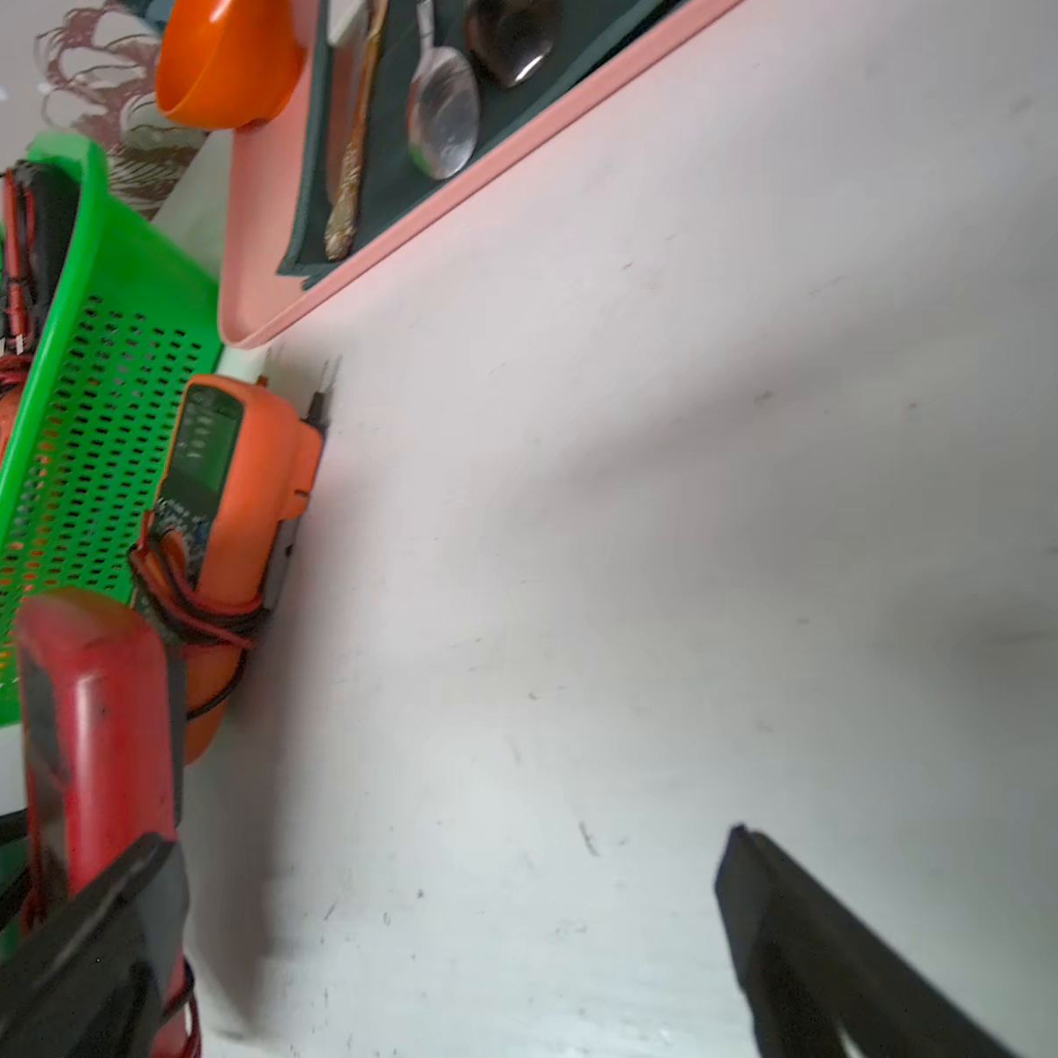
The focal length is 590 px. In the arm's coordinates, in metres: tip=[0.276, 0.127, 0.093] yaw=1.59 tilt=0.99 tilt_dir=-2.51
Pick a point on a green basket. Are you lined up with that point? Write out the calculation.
Green basket: at (134, 332)
Going straight down, the gripper lands at: (662, 803)
Offset right in the picture ≈ -0.261 m
Offset up in the picture ≈ 0.213 m
Picture right, in the arm's axes = (cos(yaw), sin(yaw)) = (cos(1.59), sin(1.59)) = (-0.019, 1.000)
Picture up, in the arm's axes = (-sin(yaw), cos(yaw)) = (-1.000, -0.019)
Move = offset right · picture right + offset up · picture up = -0.261 · (-0.019, 1.000) + 0.213 · (-1.000, -0.019) = (-0.208, -0.265) m
Target = tip + move = (0.276, 0.127) + (-0.208, -0.265) = (0.068, -0.138) m
Length of the move = √((-0.208)² + (-0.265)²) = 0.337 m
Lined up (within 0.02 m)? 0.337 ≥ 0.02, so no
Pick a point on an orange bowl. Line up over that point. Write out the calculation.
Orange bowl: at (227, 71)
Going straight down, the gripper lands at: (662, 803)
Offset right in the picture ≈ -0.189 m
Offset up in the picture ≈ 0.338 m
Picture right, in the arm's axes = (cos(yaw), sin(yaw)) = (cos(1.59), sin(1.59)) = (-0.019, 1.000)
Picture up, in the arm's axes = (-sin(yaw), cos(yaw)) = (-1.000, -0.019)
Move = offset right · picture right + offset up · picture up = -0.189 · (-0.019, 1.000) + 0.338 · (-1.000, -0.019) = (-0.334, -0.195) m
Target = tip + move = (0.276, 0.127) + (-0.334, -0.195) = (-0.058, -0.068) m
Length of the move = √((-0.334)² + (-0.195)²) = 0.387 m
Lined up before moving (within 0.02 m)? 0.387 ≥ 0.02, so no
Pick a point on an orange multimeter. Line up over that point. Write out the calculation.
Orange multimeter: at (210, 556)
Going straight down, the gripper lands at: (662, 803)
Offset right in the picture ≈ -0.175 m
Offset up in the picture ≈ 0.081 m
Picture right, in the arm's axes = (cos(yaw), sin(yaw)) = (cos(1.59), sin(1.59)) = (-0.019, 1.000)
Picture up, in the arm's axes = (-sin(yaw), cos(yaw)) = (-1.000, -0.019)
Move = offset right · picture right + offset up · picture up = -0.175 · (-0.019, 1.000) + 0.081 · (-1.000, -0.019) = (-0.078, -0.177) m
Target = tip + move = (0.276, 0.127) + (-0.078, -0.177) = (0.198, -0.050) m
Length of the move = √((-0.078)² + (-0.177)²) = 0.193 m
Lined up before moving (within 0.02 m)? 0.193 ≥ 0.02, so no
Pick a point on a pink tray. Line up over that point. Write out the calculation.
Pink tray: at (263, 299)
Going straight down, the gripper lands at: (662, 803)
Offset right in the picture ≈ -0.213 m
Offset up in the picture ≈ 0.239 m
Picture right, in the arm's axes = (cos(yaw), sin(yaw)) = (cos(1.59), sin(1.59)) = (-0.019, 1.000)
Picture up, in the arm's axes = (-sin(yaw), cos(yaw)) = (-1.000, -0.019)
Move = offset right · picture right + offset up · picture up = -0.213 · (-0.019, 1.000) + 0.239 · (-1.000, -0.019) = (-0.235, -0.218) m
Target = tip + move = (0.276, 0.127) + (-0.235, -0.218) = (0.041, -0.091) m
Length of the move = √((-0.235)² + (-0.218)²) = 0.321 m
Lined up before moving (within 0.02 m)? 0.321 ≥ 0.02, so no
